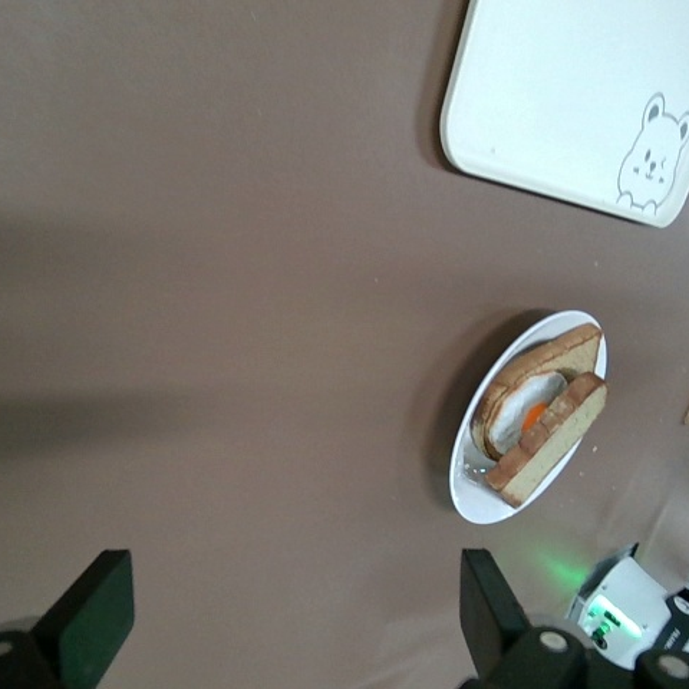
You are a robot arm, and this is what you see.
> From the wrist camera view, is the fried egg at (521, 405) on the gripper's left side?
no
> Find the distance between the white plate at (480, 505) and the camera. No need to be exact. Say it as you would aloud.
fifty-three centimetres
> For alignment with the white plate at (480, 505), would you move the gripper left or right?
right
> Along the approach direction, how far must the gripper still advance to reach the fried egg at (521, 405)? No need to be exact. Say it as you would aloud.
thirty-two centimetres
